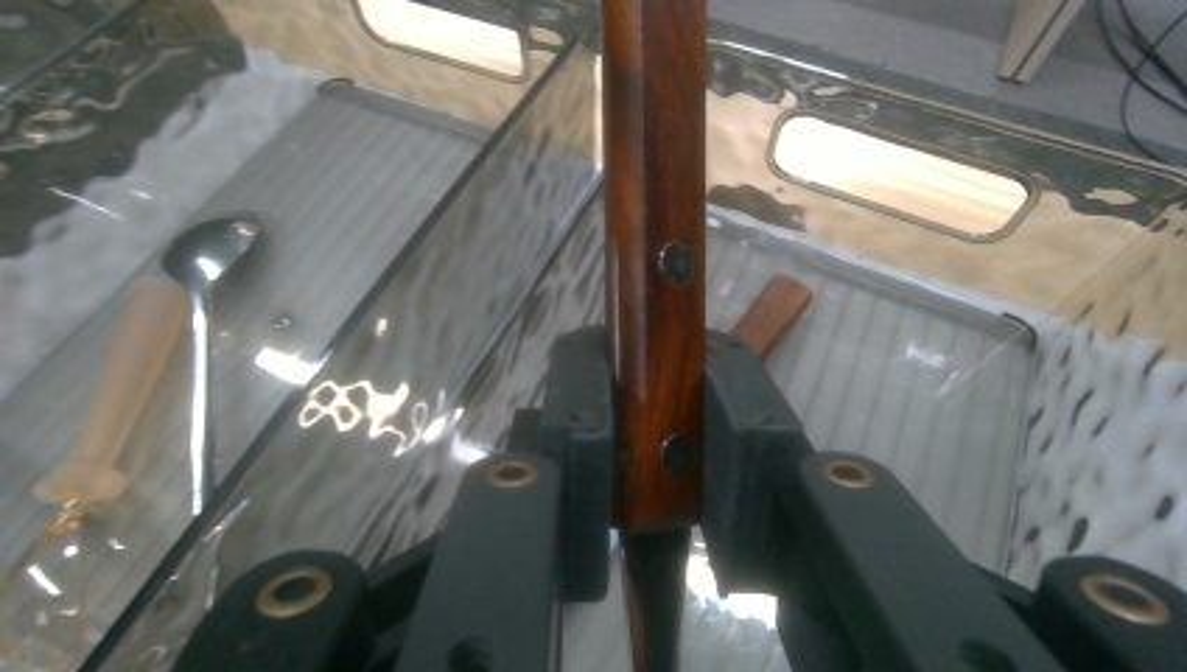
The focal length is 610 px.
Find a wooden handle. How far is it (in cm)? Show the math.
Location: (85, 480)
Opposite edges: (75, 499), (178, 284)
Apparent span = sqrt((178 - 75)^2 + (499 - 284)^2) = 238 px
Real span: about 7.8 cm
Distance from the camera = focal length * real span / apparent span = 610 * 7.8 / 238 = 20.0 cm
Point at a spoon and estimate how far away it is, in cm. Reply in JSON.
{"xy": [208, 247], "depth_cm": 23.2}
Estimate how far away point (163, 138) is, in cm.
23.9
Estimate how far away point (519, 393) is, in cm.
16.9
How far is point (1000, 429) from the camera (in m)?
0.210
